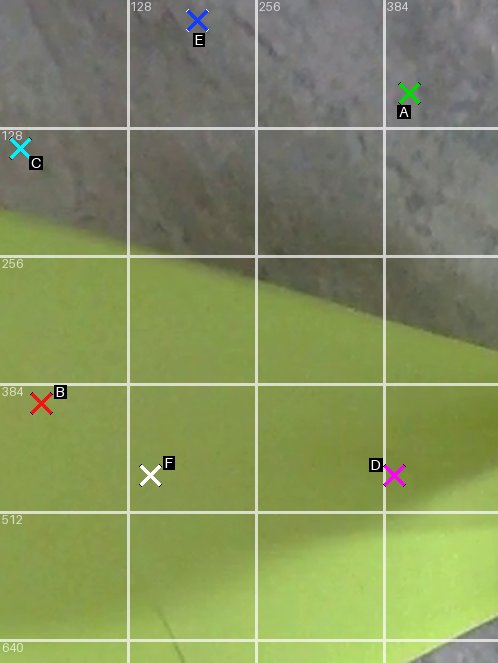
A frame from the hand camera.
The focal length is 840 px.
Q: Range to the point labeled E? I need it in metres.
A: 0.092 m
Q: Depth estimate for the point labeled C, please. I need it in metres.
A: 0.092 m
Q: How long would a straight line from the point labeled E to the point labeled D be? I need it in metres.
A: 0.053 m
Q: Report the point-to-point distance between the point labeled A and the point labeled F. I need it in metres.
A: 0.050 m
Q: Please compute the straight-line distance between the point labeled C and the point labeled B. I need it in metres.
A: 0.027 m
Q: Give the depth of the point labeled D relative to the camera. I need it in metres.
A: 0.088 m
